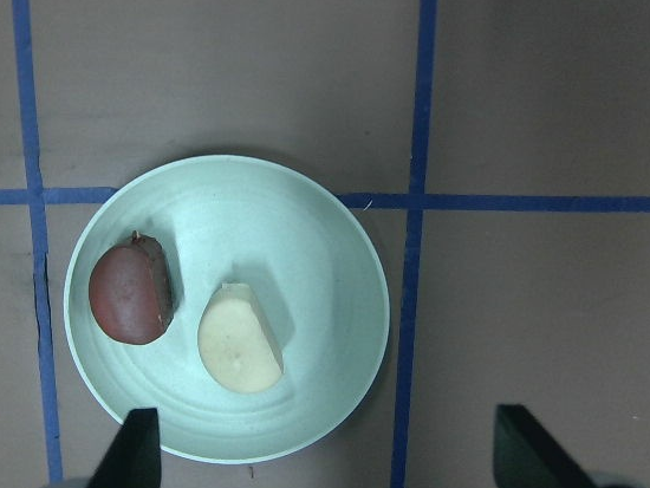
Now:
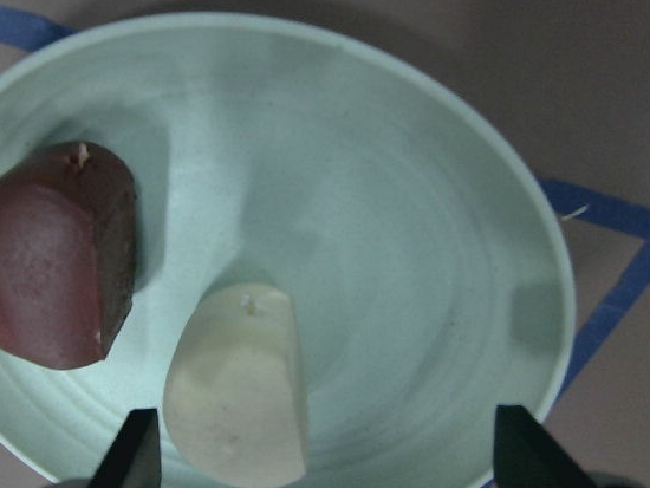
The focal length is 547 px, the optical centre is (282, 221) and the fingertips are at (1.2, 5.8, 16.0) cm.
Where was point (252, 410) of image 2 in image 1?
[241, 334]
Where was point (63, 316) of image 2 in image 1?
[142, 309]
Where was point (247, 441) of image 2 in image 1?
[245, 355]
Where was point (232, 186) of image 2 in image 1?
[207, 238]
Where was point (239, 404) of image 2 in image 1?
[234, 332]
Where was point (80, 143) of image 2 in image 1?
[135, 231]
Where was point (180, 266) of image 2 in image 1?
[193, 289]
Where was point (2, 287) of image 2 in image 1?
[113, 300]
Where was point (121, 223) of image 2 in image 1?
[160, 265]
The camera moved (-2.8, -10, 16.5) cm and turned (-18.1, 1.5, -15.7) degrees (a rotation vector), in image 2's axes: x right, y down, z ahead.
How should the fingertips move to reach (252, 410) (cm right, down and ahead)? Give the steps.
In image 1: (241, 334)
Lens distortion: small
With the camera's turn undone = (241, 334) rotated by (18.1, -1.5, 15.7) degrees = (222, 144)
Disparity in y = 144 - 410 = -266 px
Pixels from centre = 144 - 221 = -77 px
Depth = (focal length × move down - pixels from centre × move ahead) / disparity = (547 × (-10) - (-77) × 16.5) / (-266) = (-5470 - (-1270.5)) / (-266) = -4199.5 / (-266) = 15.8 cm
Right of the camera = (x - centre x) × depth / focal length = (252 - 282) × 15.8 / 547 = -0.9 cm
Down from the camera = (y - centre y) × depth / focal length = (410 - 221) × 15.8 / 547 = 5.5 cm
Offset = (right, down, depth) - fingertips = (-0.9, 5.5, 15.8) - (1.2, 5.8, 16.0) = (-2.1, -0.3, -0.2) cm
Would the fingertips close on that exact spot? maybe
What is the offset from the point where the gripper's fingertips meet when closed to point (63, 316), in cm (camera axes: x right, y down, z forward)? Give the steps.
In image 1: (142, 309)
Lens distortion: small
With the camera's turn undone = (142, 309) rotated by (18.1, -1.5, 15.7) degrees = (130, 93)
Disparity in y = 93 - 316 = -223 px
Pixels from centre = 93 - 221 = -128 px
Depth = (focal length × move down - pixels from centre × move ahead) / disparity = (547 × (-10) - (-128) × 16.5) / (-223) = (-5470 - (-2112)) / (-223) = -3358 / (-223) = 15.1 cm
Right of the camera = (x - centre x) × depth / focal length = (63 - 282) × 15.1 / 547 = -6.0 cm
Down from the camera = (y - centre y) × depth / focal length = (316 - 221) × 15.1 / 547 = 2.6 cm
Offset = (right, down, depth) - fingertips = (-6.0, 2.6, 15.1) - (1.2, 5.8, 16.0) = (-7.2, -3.2, -0.9) cm
Would the fingertips close on that exact spot? no
